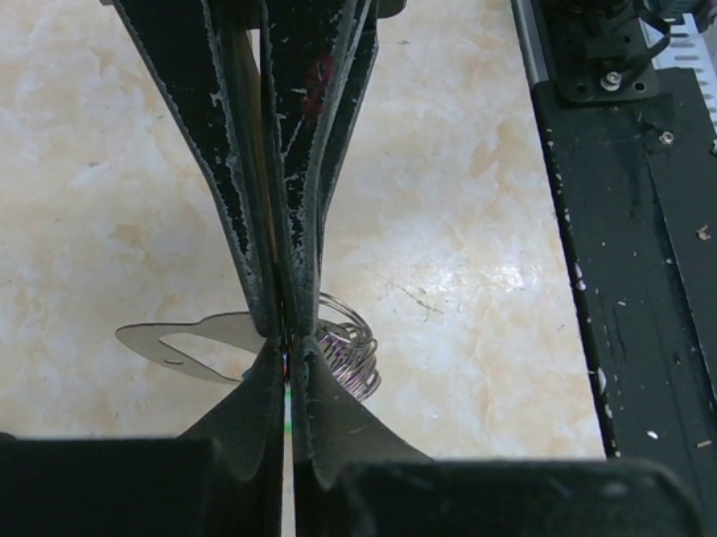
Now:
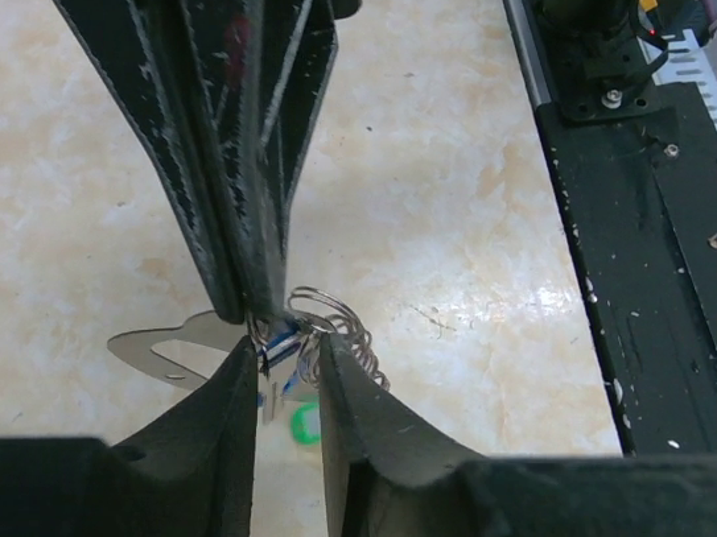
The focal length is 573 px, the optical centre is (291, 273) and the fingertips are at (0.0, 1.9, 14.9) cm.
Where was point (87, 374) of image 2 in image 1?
[53, 346]
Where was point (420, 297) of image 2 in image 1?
[408, 277]
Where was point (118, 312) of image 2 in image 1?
[88, 280]
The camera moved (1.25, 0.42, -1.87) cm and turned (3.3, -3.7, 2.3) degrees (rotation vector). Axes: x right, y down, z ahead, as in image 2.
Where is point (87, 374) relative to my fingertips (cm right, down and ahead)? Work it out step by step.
Match in image 1: (53, 346)
Lens distortion: small, but the parallax is too slight for a reliable depth
Estimated depth ≈ 36.4 cm
Right of the camera = (x - centre x) * depth / focal length = (87 - 291) * 36.4 / 573 = -13.0 cm
Down from the camera = (y - centre y) * depth / focal length = (374 - 273) * 36.4 / 573 = 6.4 cm
From the fingertips = (right, down, depth) - fingertips = (-13.0, 6.4, 36.4) - (0.0, 1.9, 14.9) = (-13.0, 4.5, 21.5) cm
Between the fingers? no
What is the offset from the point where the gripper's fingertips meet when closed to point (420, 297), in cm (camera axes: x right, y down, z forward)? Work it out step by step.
Match in image 1: (408, 277)
Lens distortion: small
Without the rotation = (408, 277) rotated by (-3.3, 3.7, -2.3) degrees = (448, 305)
Disparity in x = 448 - 420 = 28 px
Pixels from centre = 448 - 291 = 157 px
Depth = (focal length * move right - pixels from centre * move ahead) / disparity = (573 * 1.25 - 157 * (-1.87)) / 28 = (716.25 - (-293.59)) / 28 = 1009.84 / 28 = 36.1 cm
Right of the camera = (x - centre x) * depth / focal length = (420 - 291) * 36.1 / 573 = 8.1 cm
Down from the camera = (y - centre y) * depth / focal length = (297 - 273) * 36.1 / 573 = 1.5 cm
From the fingertips = (right, down, depth) - fingertips = (8.1, 1.5, 36.1) - (0.0, 1.9, 14.9) = (8.1, -0.4, 21.2) cm
Between the fingers? no
